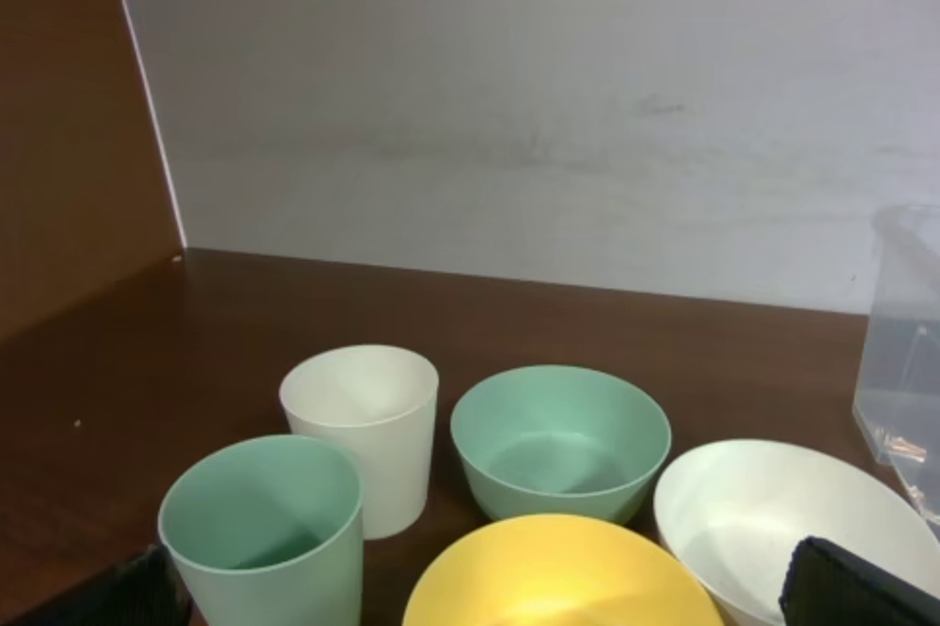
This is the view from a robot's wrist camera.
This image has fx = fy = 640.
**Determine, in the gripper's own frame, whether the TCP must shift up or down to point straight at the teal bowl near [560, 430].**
For pointing at the teal bowl near [560, 430], the required vertical shift in the gripper's frame is down.

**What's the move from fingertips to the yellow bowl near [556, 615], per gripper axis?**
Shift 3.0 cm to the right, 16.1 cm down and 13.5 cm forward.

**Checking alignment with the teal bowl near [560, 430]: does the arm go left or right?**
The answer is right.

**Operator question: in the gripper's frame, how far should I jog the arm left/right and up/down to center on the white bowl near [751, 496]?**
To center the white bowl near [751, 496] on the tool axis, the gripper moves 14.1 cm to the right and 14.7 cm down.

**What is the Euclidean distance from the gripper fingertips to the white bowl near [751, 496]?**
Approximately 28.7 cm.

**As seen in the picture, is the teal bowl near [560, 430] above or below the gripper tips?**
The teal bowl near [560, 430] appears above the gripper tips in the picture.

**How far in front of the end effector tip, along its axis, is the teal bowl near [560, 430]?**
Around 27.5 cm forward.

